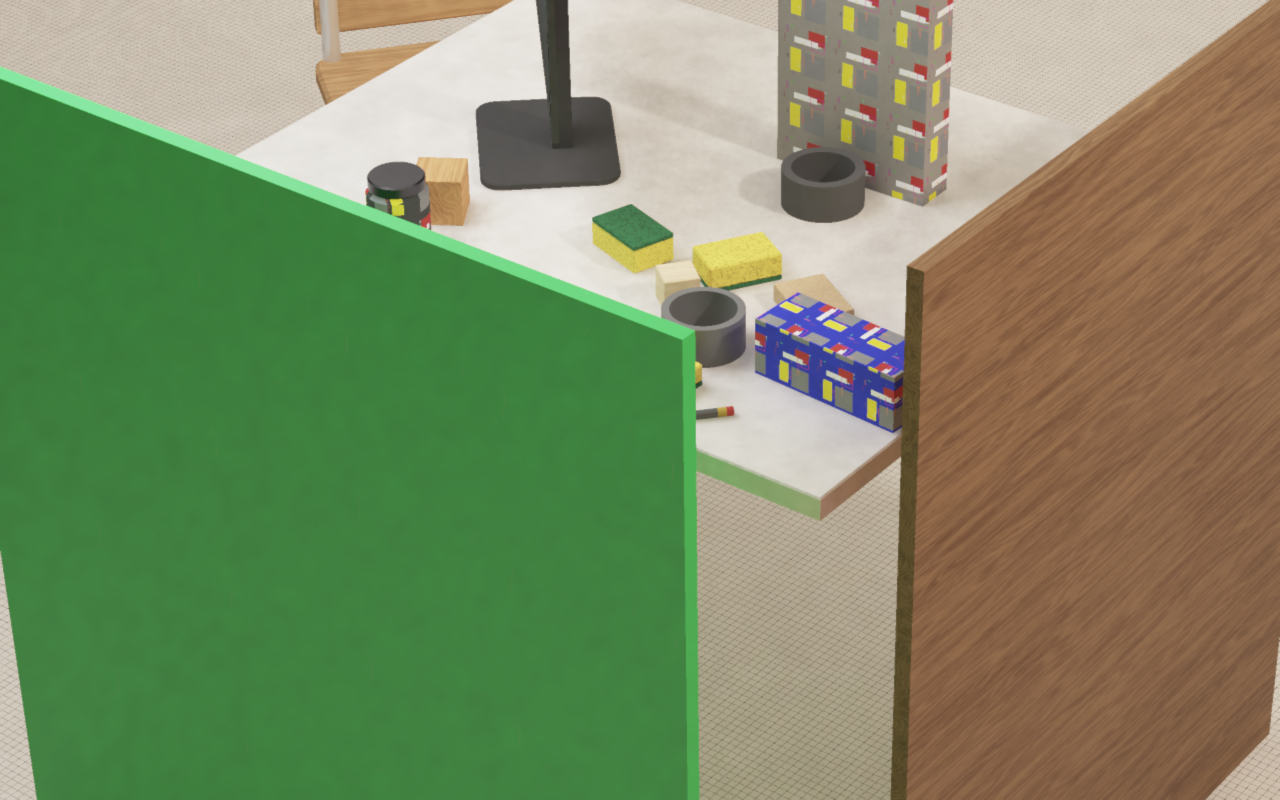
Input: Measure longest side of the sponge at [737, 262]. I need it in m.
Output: 0.1 meters
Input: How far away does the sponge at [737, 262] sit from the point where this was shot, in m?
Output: 3.8 meters
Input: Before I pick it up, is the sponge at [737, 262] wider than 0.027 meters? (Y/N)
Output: Y
